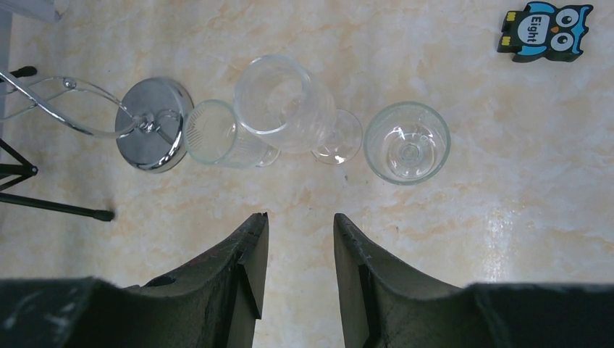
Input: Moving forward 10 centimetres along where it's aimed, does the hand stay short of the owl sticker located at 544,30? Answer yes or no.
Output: Yes.
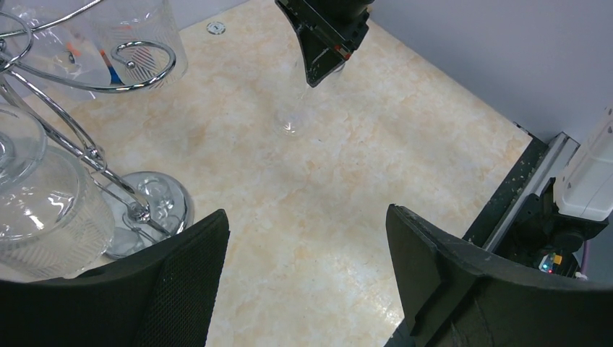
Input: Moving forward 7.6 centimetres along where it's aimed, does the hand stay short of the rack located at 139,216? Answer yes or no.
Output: Yes.
